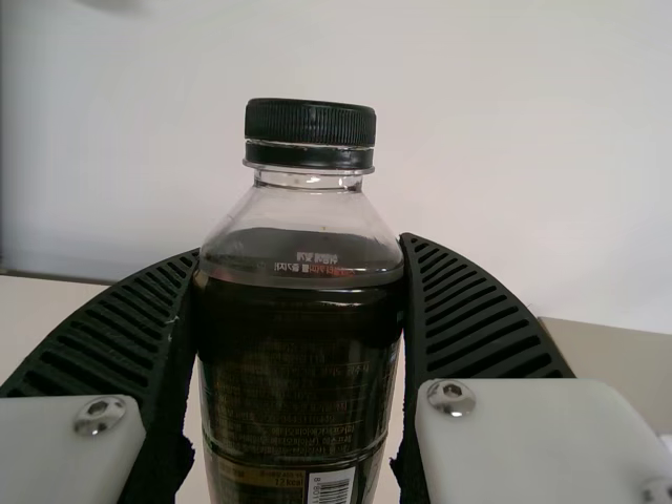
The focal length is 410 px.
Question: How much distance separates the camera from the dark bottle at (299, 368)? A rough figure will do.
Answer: 10 centimetres

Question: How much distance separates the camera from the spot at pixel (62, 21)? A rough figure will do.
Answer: 35 centimetres

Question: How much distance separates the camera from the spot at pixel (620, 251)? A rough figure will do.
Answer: 79 centimetres

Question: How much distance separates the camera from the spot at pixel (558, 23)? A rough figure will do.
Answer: 44 centimetres

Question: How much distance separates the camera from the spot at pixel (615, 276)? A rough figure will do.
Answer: 86 centimetres

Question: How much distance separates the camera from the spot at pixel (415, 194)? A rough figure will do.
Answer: 59 centimetres

